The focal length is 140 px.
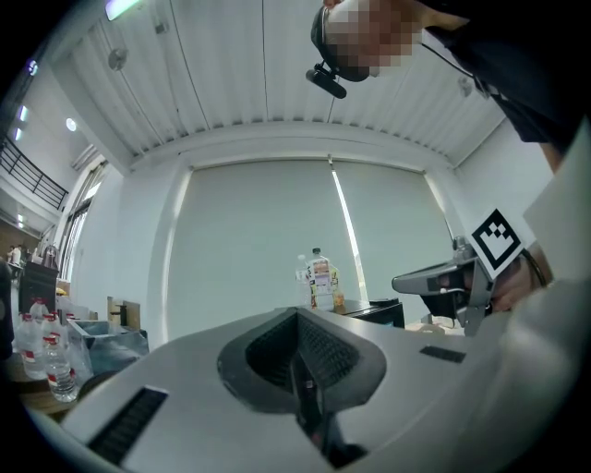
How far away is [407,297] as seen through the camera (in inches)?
42.05

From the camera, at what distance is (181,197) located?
1.29 metres

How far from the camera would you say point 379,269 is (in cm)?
115.6

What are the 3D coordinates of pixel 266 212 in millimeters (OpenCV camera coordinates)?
(-243, -255, 1290)

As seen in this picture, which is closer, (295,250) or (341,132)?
(295,250)

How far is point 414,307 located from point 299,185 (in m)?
1.72

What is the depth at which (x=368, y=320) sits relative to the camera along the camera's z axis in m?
0.32

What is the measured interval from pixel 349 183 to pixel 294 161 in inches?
27.71

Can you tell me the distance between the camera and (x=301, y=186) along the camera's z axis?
1.42m

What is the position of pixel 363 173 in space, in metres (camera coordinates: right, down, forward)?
(0.893, -0.840, 1.545)

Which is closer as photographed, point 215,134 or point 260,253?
point 260,253

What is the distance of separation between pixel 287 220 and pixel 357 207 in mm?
752

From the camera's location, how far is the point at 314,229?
1255mm

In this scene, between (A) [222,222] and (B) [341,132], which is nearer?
(A) [222,222]

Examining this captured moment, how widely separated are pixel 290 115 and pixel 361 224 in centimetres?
149.7

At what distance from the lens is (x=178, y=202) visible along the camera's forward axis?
1247 mm

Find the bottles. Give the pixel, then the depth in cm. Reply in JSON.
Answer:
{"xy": [319, 283], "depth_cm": 45.7}

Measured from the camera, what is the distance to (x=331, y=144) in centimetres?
147.3
